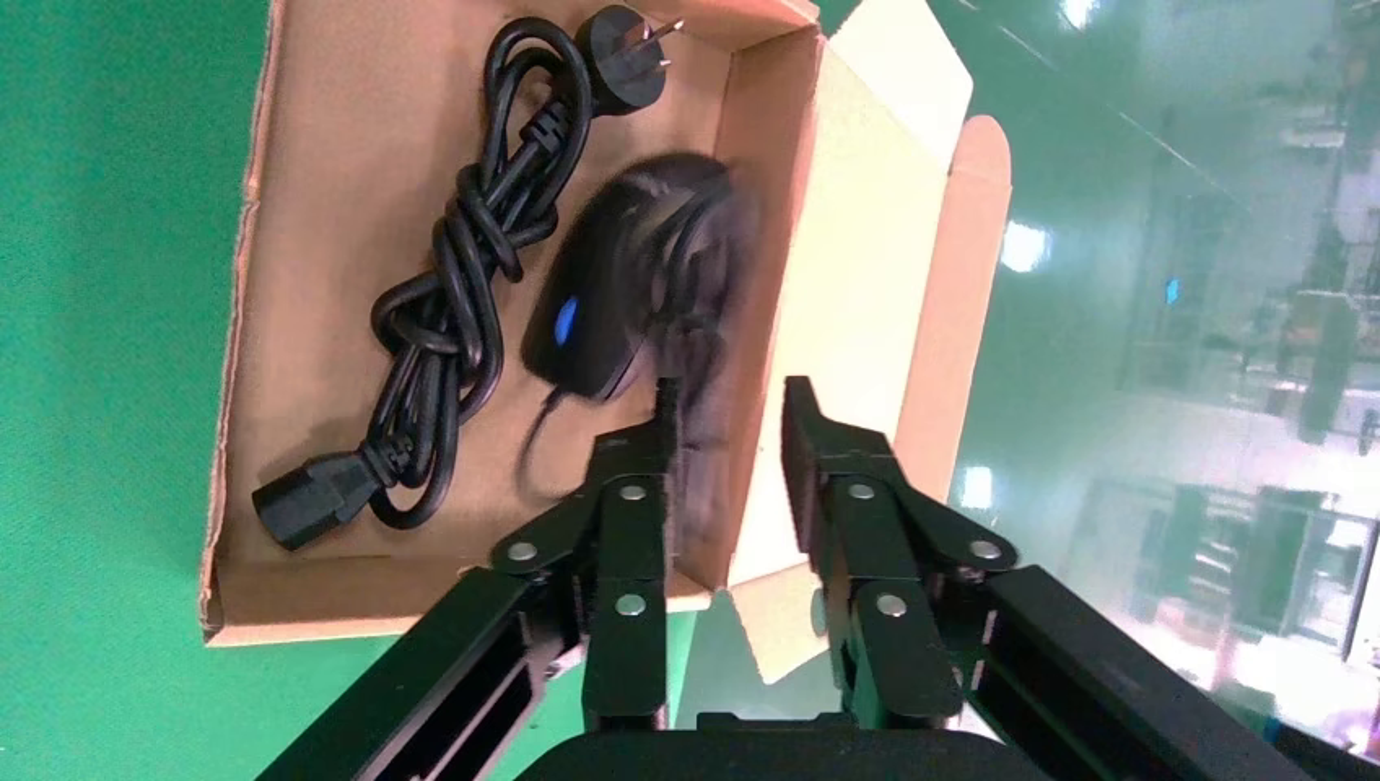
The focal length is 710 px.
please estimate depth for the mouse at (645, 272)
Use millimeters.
Roughly 257 millimeters from the viewpoint.
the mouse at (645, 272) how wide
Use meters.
About 0.068 meters, judging by the image.
